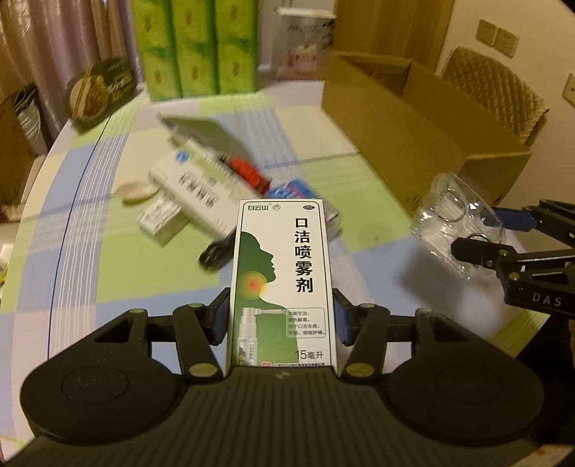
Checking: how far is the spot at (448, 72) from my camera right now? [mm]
703 mm
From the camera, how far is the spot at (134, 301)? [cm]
24.5 cm
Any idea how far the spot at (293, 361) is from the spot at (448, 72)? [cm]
104.0 cm
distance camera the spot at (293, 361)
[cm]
11.6 cm
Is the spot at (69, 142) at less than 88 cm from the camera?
Yep
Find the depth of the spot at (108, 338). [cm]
7.2 cm
